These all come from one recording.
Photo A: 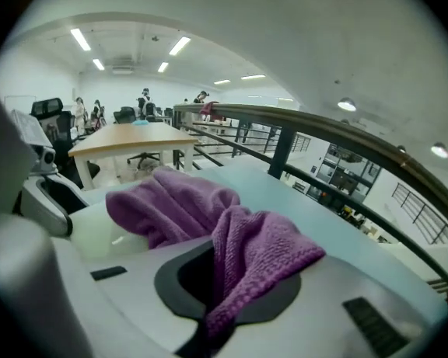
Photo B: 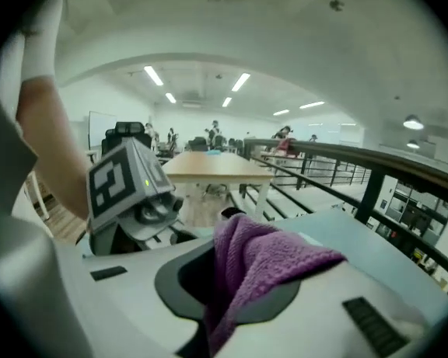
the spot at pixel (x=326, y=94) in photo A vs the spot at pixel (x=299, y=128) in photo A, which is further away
the spot at pixel (x=326, y=94) in photo A
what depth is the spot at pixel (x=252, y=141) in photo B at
5 feet
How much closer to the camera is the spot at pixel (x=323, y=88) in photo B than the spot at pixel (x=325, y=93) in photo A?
3 feet
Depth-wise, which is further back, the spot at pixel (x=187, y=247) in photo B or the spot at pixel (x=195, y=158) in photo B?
the spot at pixel (x=195, y=158) in photo B
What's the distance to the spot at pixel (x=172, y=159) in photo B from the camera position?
3 feet
